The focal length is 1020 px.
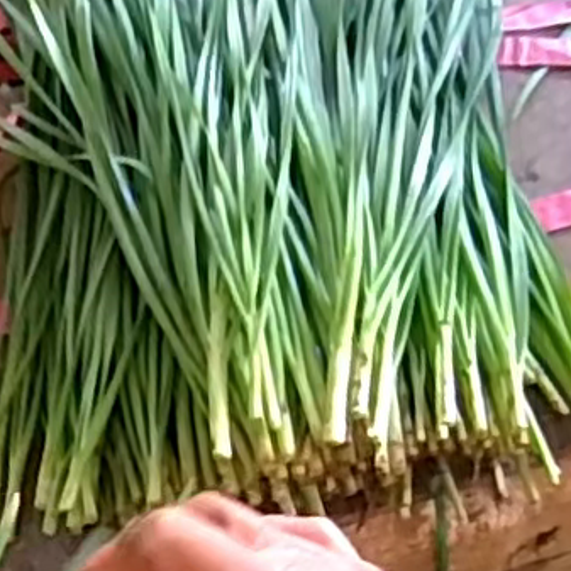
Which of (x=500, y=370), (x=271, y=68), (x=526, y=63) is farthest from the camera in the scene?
(x=526, y=63)

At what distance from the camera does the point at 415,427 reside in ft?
1.30

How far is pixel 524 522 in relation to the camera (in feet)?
1.50

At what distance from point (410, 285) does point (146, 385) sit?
0.374ft

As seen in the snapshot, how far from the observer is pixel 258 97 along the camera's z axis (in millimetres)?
465

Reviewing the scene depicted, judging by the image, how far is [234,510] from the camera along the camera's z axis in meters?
0.31

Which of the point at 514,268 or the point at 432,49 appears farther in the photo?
the point at 432,49

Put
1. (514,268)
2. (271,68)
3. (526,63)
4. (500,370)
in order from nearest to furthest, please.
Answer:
(500,370) → (514,268) → (271,68) → (526,63)

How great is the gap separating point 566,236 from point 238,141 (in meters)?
0.17

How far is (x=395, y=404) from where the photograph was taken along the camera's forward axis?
0.39 m

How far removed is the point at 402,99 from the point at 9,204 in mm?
198

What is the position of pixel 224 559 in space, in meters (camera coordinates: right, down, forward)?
(-0.017, 0.075, 0.275)

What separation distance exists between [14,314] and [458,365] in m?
0.21

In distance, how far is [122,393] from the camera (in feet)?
1.37

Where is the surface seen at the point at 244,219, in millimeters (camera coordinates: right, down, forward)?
(-16, -26, 409)

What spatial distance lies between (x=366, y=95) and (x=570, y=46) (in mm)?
156

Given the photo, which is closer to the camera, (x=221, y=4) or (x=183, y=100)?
(x=183, y=100)

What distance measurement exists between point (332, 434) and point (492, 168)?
186 millimetres

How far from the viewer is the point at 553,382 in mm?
446

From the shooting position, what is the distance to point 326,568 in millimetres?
284

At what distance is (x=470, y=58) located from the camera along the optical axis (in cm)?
54.5

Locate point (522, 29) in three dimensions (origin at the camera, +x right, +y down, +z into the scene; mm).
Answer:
(134, -144, 581)

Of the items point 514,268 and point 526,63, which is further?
point 526,63
